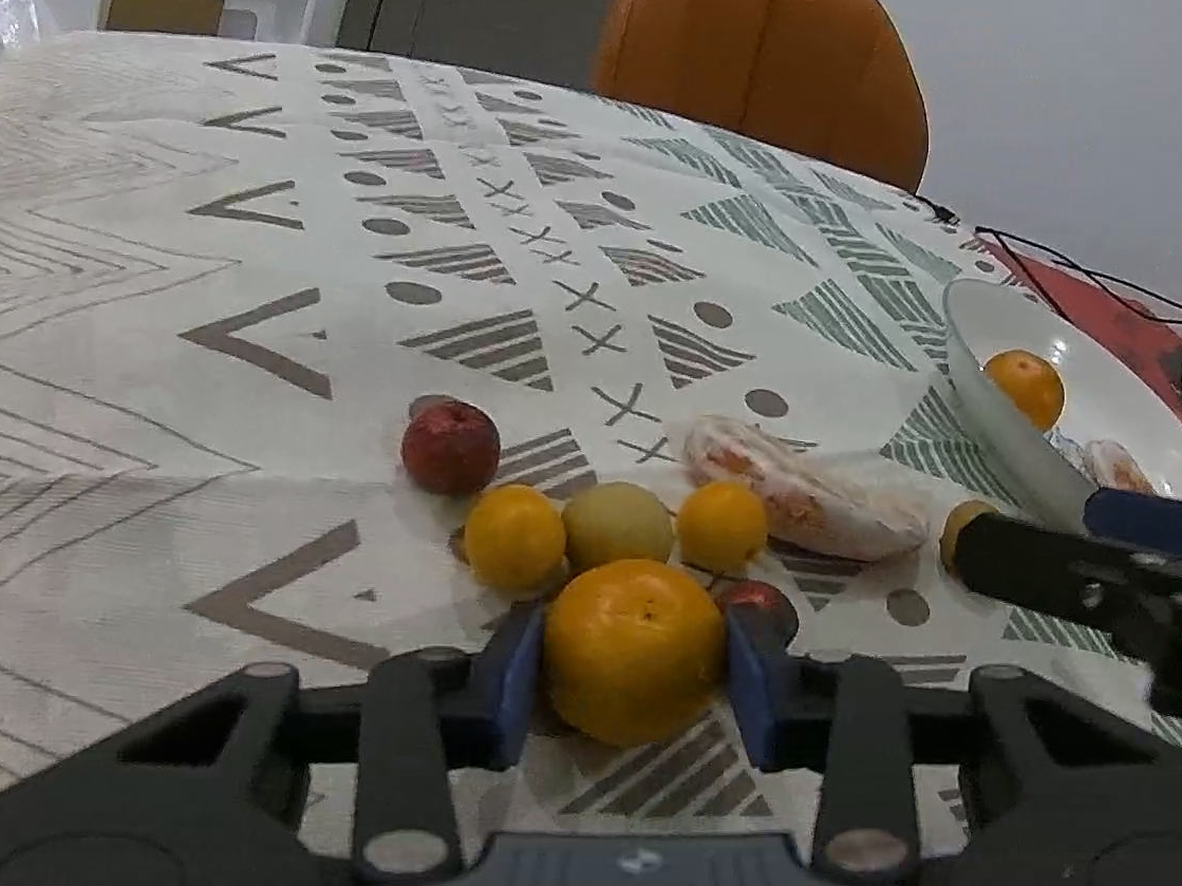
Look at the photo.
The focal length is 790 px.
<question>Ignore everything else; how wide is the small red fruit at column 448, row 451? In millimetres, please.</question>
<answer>25 mm</answer>
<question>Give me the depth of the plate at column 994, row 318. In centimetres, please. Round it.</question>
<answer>40 cm</answer>
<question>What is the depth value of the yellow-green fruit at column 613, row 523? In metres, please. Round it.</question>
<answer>0.18 m</answer>
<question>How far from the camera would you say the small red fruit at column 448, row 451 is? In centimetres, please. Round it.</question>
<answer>19 cm</answer>
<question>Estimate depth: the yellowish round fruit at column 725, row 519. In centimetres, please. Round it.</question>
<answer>21 cm</answer>
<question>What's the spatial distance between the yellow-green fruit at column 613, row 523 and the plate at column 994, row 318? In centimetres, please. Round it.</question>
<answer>31 cm</answer>
